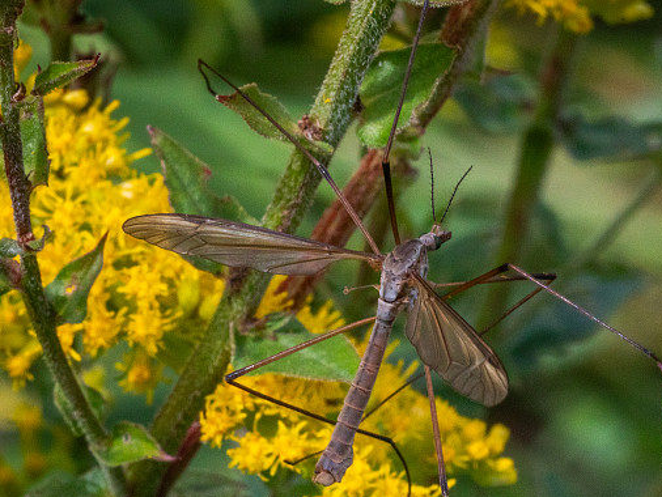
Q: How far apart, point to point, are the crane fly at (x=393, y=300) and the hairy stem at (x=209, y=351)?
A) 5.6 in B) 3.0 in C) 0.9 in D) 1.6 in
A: C
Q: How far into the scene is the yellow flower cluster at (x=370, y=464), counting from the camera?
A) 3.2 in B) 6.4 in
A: B
